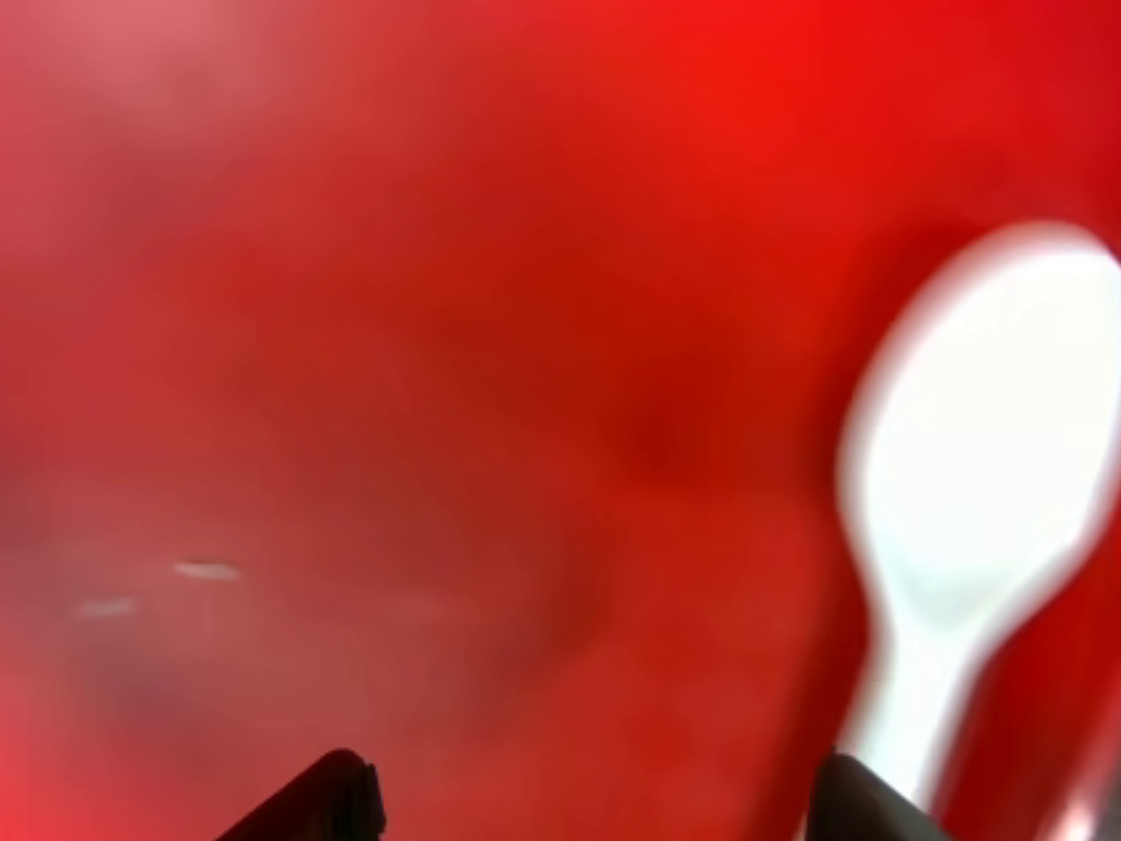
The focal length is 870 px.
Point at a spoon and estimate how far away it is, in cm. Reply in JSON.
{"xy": [991, 424], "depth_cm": 12.1}
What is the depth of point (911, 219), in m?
0.120
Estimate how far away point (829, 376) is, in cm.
12.8
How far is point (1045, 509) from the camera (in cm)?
12.1
